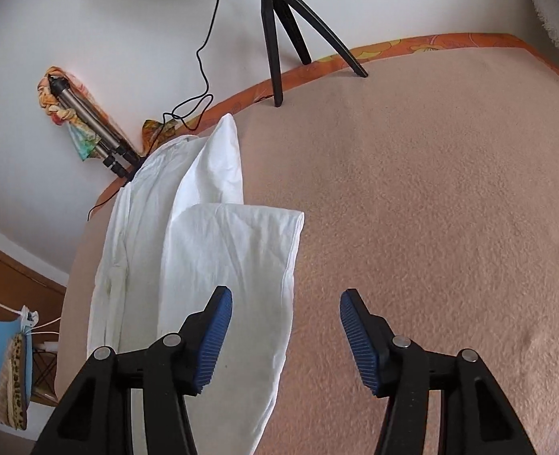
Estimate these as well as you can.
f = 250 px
Operator: Work out how far the pink blanket at column 422, row 218 is from the camera's viewpoint. Report lengths in centimeters. Roughly is fine.
Robot: 15 centimeters
Operator: Work out how far the folded tripod at column 96, row 119 is from the camera's viewpoint. Report lengths in centimeters. Roughly is fine.
Robot: 36 centimeters
Operator: Work out how far the spot at column 362, row 408 is from the camera's viewpoint. Report lengths in centimeters. Roughly is fine.
Robot: 11 centimeters
